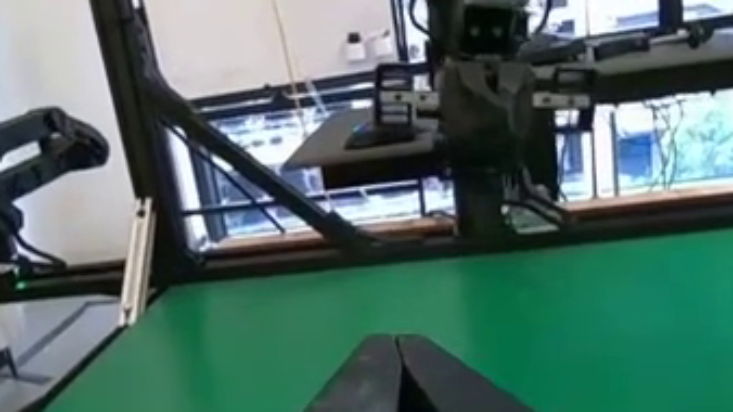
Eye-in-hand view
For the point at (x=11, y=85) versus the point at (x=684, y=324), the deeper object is the point at (x=11, y=85).
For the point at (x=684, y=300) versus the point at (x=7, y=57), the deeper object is the point at (x=7, y=57).
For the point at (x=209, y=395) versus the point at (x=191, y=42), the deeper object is the point at (x=191, y=42).
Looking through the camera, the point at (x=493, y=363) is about 550 mm away.
